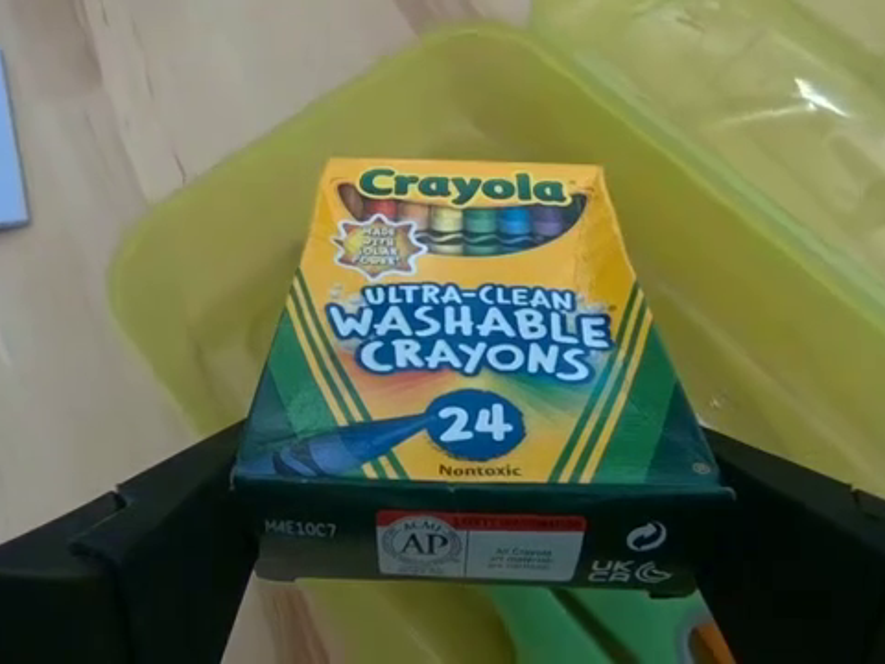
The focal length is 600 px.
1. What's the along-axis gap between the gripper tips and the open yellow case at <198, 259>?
About 0.086 m
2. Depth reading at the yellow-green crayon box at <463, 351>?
About 0.091 m
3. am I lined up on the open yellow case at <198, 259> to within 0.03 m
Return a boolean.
False
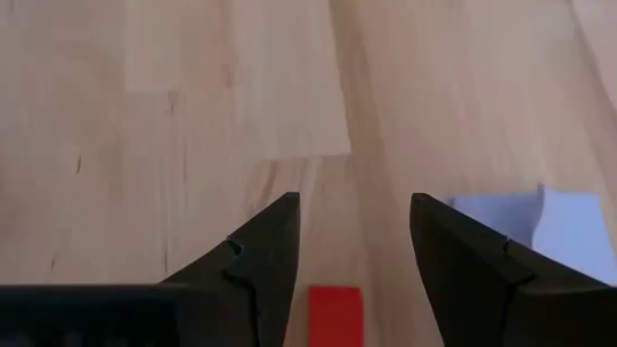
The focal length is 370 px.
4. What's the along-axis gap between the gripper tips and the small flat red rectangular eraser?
About 0.007 m
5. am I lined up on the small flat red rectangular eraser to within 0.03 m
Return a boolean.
False
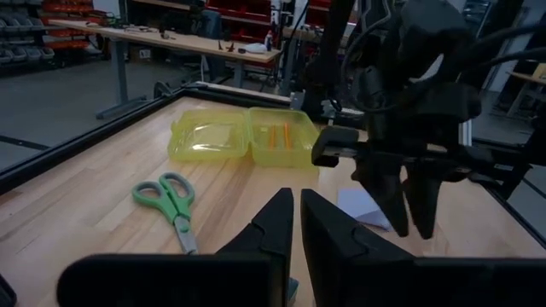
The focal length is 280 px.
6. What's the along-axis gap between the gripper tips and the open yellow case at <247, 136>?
About 0.426 m
